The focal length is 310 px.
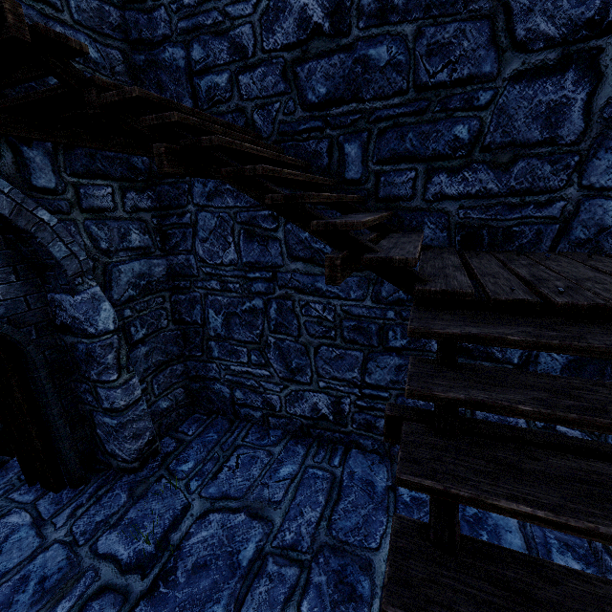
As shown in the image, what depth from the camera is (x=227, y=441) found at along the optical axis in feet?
17.1

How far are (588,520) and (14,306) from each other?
5.19 meters

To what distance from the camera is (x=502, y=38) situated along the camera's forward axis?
112 inches

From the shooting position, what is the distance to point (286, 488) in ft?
14.1

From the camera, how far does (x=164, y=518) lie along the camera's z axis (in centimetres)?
394

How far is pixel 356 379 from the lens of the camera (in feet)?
14.9

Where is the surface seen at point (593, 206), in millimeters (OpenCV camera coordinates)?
(2793, -971, 2975)

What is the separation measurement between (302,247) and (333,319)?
111 centimetres

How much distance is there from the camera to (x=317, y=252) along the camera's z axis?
4.14 metres

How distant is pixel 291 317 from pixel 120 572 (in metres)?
3.53

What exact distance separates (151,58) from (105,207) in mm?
2120

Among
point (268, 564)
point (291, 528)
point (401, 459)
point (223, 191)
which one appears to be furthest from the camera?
point (223, 191)

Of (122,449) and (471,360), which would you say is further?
(122,449)

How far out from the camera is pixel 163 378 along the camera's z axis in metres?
5.24

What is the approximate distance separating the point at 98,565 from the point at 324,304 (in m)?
4.03

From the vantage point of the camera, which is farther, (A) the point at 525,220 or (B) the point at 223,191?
(B) the point at 223,191

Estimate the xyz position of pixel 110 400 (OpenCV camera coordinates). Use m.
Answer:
(-2.68, 1.29, 4.20)

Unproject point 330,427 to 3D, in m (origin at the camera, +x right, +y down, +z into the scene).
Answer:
(0.40, 1.98, 4.98)

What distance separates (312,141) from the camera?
373 cm

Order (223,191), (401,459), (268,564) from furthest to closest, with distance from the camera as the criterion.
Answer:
(223,191) > (268,564) > (401,459)

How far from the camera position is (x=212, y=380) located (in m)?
5.63

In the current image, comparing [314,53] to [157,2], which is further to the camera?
[157,2]

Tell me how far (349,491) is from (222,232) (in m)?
4.12
